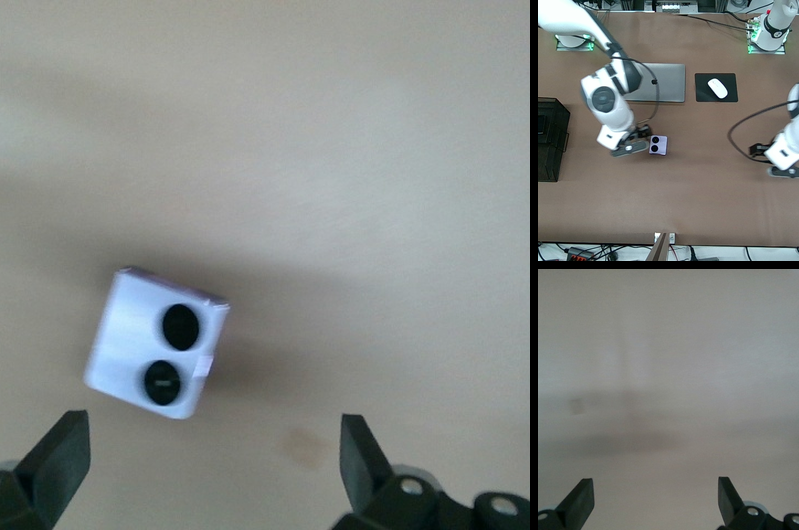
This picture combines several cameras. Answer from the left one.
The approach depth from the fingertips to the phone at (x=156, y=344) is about 0.114 meters.
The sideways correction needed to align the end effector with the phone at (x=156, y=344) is 0.047 meters to the left.
